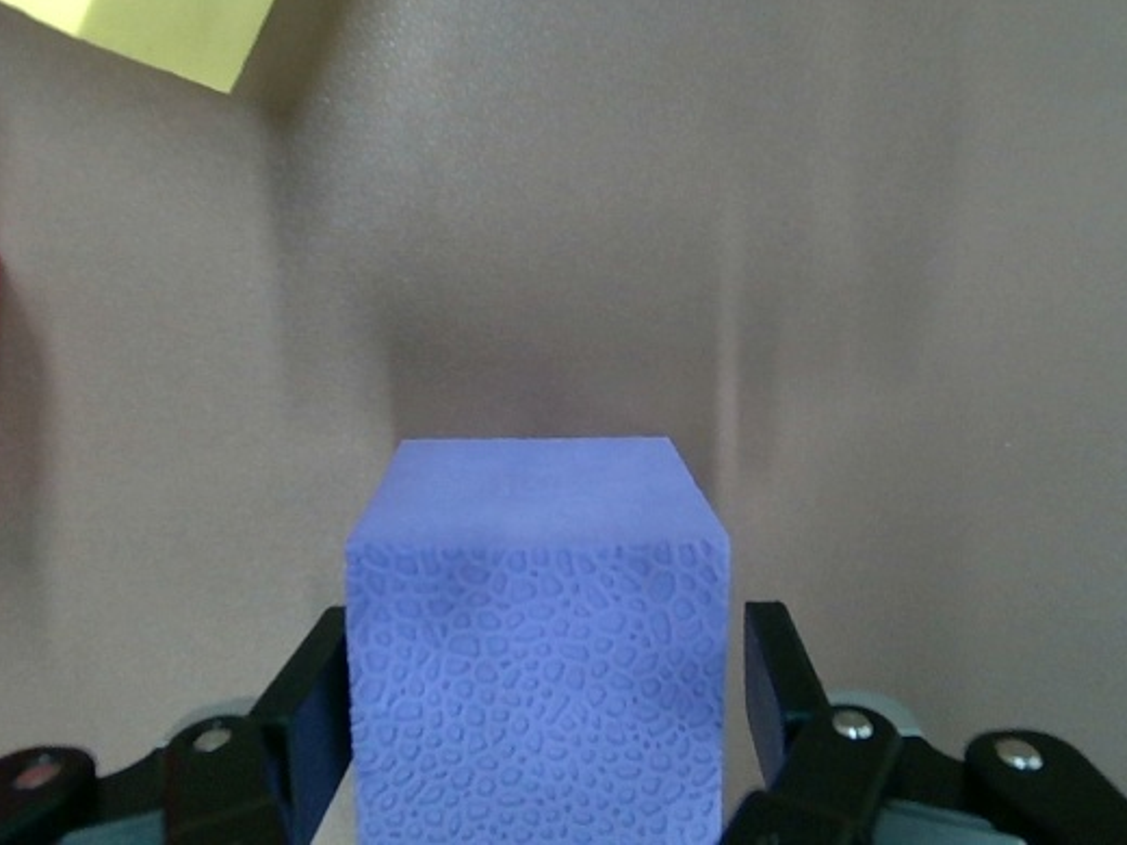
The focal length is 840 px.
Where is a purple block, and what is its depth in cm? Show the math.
Pixel: (536, 583)
Opposite edges: (350, 641), (724, 641)
Span in the image = 724 − 350 = 374 px
True span ≈ 5.8 cm
Depth = focal length × true span / span in the image = 840 × 5.8 / 374 = 13.0 cm
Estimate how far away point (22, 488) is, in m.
0.18
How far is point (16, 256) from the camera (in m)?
0.17
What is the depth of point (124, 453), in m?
0.18
